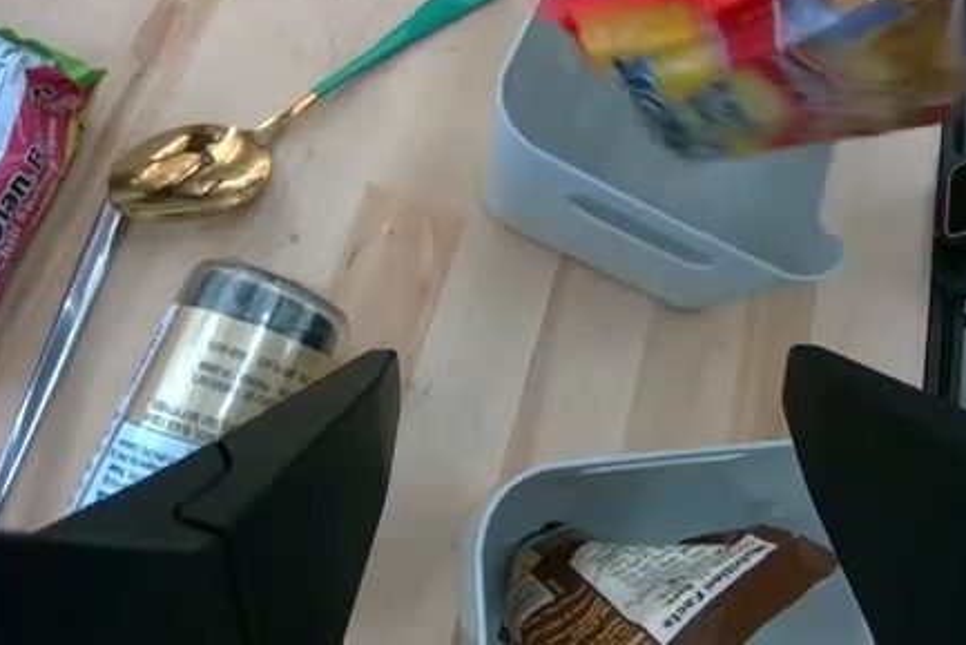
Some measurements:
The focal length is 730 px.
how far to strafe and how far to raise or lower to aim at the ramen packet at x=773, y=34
Move 0.051 meters right and 0.044 meters up.
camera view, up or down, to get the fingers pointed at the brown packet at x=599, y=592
It's down.
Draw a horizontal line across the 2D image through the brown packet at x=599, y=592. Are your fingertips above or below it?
In the 2D image, the fingertips are above the brown packet at x=599, y=592.
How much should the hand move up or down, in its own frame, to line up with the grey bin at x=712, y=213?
It's 0.044 meters down.
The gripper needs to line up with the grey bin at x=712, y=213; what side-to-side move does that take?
Maybe 0.075 meters right.
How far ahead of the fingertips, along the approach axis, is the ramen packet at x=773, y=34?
0.093 meters.
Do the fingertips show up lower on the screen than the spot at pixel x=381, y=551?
No.
